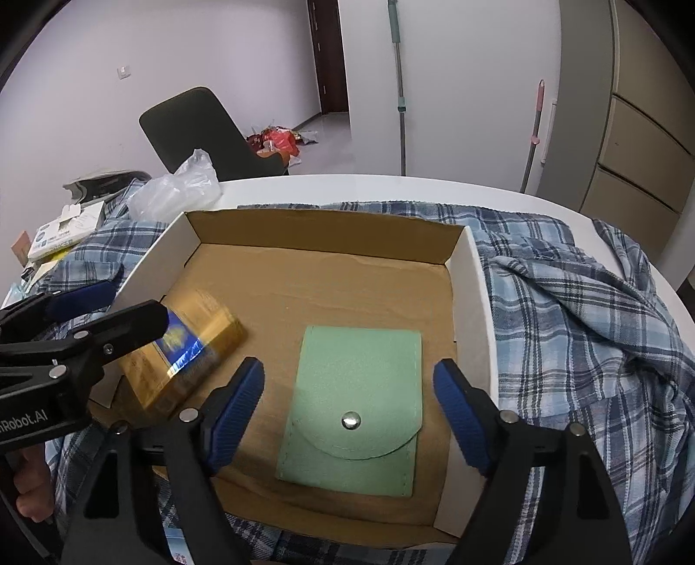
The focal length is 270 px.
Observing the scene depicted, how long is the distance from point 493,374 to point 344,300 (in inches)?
4.26

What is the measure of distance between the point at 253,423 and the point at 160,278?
0.147 meters

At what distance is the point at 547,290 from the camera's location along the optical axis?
16.7cm

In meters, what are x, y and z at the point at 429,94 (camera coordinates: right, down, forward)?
(0.358, -0.835, 0.877)

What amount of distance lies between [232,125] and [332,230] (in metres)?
0.806

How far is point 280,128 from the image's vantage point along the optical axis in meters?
2.112

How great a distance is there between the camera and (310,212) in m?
0.186

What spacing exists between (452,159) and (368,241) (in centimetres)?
115.4

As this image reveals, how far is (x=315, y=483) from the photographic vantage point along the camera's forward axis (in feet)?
0.353

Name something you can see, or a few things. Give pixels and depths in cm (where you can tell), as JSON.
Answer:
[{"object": "shallow cardboard box", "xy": [473, 278], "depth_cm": 14.3}, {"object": "clear plastic bag", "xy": [178, 191]}, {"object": "white round table", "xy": [391, 191], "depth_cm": 28.9}, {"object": "green snap pouch", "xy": [356, 404], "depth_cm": 13.1}, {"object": "blue plaid shirt", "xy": [586, 313]}]

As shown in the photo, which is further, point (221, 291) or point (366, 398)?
point (221, 291)

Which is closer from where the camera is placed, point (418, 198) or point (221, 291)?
point (221, 291)

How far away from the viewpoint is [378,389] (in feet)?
0.442

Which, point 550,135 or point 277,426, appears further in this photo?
point 550,135

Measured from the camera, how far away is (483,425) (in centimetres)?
6.5

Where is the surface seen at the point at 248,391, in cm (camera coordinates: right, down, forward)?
(-3.8, 4.0, 9.5)

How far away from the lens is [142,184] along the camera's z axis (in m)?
0.313

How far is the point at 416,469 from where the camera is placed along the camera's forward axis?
0.360 ft
